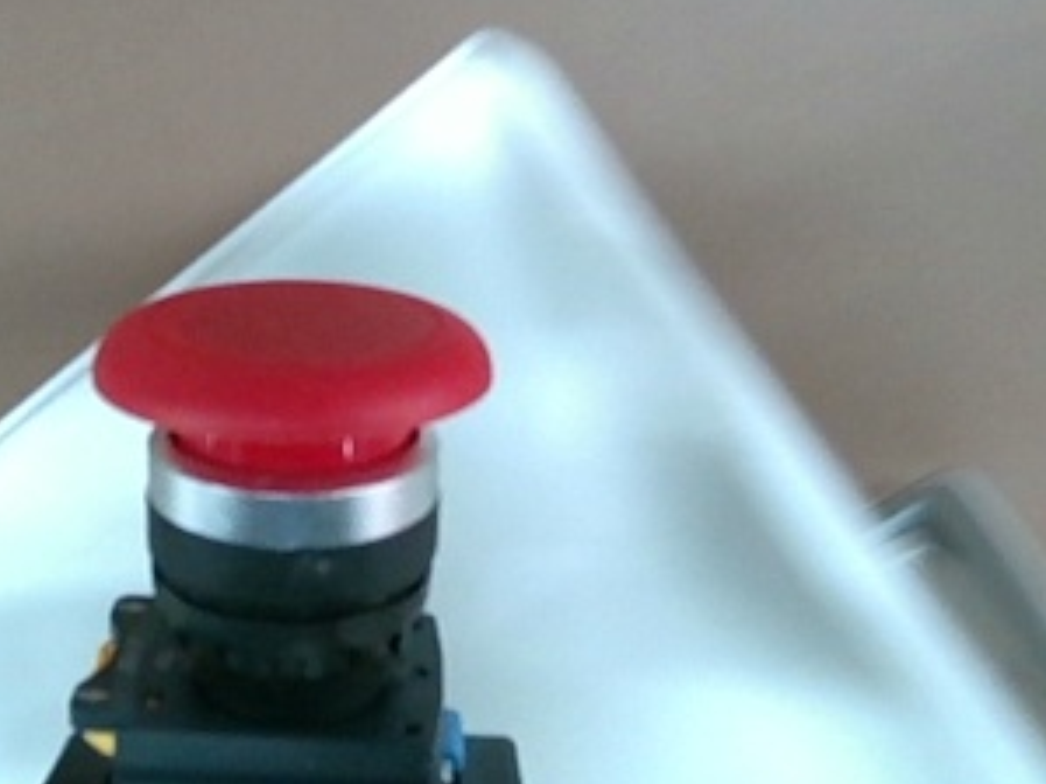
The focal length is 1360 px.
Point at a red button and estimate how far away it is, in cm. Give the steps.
Pixel: (281, 383)
Endpoints: (99, 385), (488, 385)
Size in the image = 488 - 99 = 389 px
Actual size: about 3.8 cm
Distance = focal length * actual size / size in the image = 1360 * 3.8 / 389 = 13.3 cm
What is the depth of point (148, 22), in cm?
35.5
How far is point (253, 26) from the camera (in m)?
0.351
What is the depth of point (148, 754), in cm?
13.0
